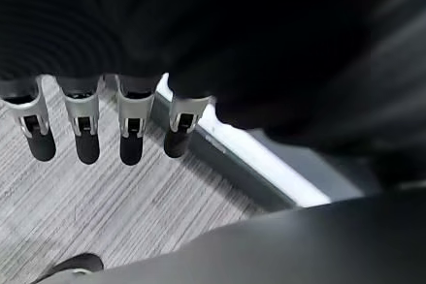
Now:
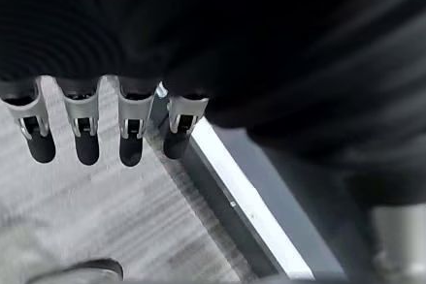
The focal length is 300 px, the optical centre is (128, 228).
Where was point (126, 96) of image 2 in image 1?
on the gripper
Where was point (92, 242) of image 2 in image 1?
[93, 213]
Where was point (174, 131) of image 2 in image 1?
on the gripper
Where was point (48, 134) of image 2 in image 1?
on the gripper
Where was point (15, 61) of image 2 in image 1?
on the gripper
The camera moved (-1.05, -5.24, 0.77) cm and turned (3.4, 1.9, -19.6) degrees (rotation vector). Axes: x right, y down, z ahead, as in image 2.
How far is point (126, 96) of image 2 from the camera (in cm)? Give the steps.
Same point in image 1: it moves with the camera, so can't triangulate
Depth ≈ 12.0 cm
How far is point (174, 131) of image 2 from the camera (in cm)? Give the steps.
Same point in image 1: it moves with the camera, so can't triangulate
Depth ≈ 13.7 cm
